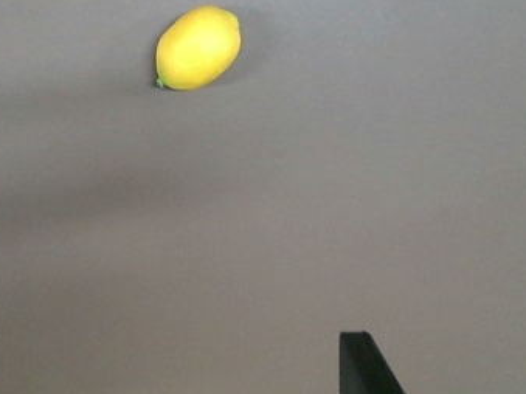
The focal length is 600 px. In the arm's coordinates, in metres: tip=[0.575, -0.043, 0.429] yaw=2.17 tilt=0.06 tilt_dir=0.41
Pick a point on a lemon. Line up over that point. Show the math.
Lemon: pixel (197, 47)
Going straight down, the gripper lands at: (193, 106)
Gap right in the image ≈ 0.007 m
Gap up in the image ≈ 0.061 m
Image right, in the arm's axes = (cos(yaw), sin(yaw)) = (cos(2.17), sin(2.17)) = (-0.564, 0.826)
Image up, in the arm's axes = (-sin(yaw), cos(yaw)) = (-0.826, -0.564)
Move = gap right × image right + gap up × image up = 0.007 × (-0.564, 0.826) + 0.061 × (-0.826, -0.564) = (-0.054, -0.029) m
Target = tip + move = (0.575, -0.043) + (-0.054, -0.029) = (0.521, -0.072) m
Length of the move = √((-0.054)² + (-0.029)²) = 0.061 m
Lined up before the move (within 0.02 m)? 0.061 ≥ 0.02, so no
